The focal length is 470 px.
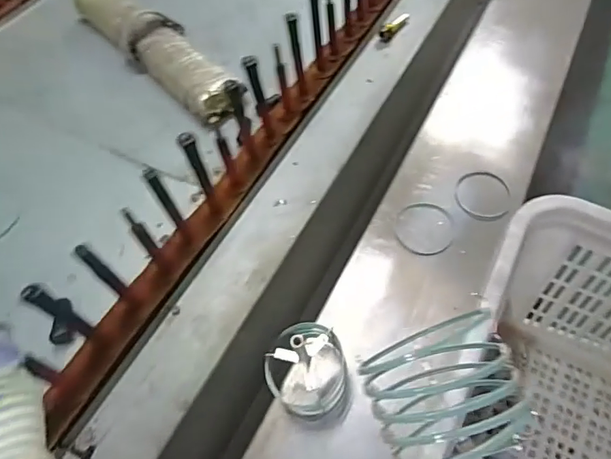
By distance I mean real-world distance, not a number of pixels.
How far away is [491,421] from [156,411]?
38.0cm

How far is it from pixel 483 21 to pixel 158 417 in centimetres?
111.3

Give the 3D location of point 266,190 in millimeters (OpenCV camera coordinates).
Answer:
(-51, -59, 684)

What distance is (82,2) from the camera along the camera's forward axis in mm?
912

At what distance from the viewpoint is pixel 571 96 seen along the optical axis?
5.282 ft

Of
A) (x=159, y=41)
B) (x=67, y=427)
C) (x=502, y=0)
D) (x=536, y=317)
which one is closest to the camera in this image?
(x=67, y=427)

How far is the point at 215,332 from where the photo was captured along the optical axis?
0.591 meters

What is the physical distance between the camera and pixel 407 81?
80.7 cm

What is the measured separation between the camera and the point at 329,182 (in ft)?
2.248

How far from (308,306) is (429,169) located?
0.361 meters

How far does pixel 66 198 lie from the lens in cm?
76.9

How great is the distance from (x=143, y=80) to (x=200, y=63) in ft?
0.575

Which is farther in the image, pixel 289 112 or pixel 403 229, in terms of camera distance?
pixel 403 229

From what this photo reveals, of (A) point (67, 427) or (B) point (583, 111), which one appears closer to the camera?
(A) point (67, 427)

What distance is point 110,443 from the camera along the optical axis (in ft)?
1.805

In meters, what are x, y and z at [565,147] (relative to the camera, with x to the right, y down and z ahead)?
(1.009, -0.319, 1.660)

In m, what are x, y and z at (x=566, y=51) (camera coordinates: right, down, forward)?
(0.594, -0.404, 0.958)

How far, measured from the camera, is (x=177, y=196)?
0.709 metres

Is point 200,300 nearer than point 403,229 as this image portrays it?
Yes

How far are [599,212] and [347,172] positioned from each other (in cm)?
38.3

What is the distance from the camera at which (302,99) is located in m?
0.743

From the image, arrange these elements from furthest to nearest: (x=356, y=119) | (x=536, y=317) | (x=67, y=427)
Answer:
(x=536, y=317), (x=356, y=119), (x=67, y=427)

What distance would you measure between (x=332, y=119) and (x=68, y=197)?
1.388ft
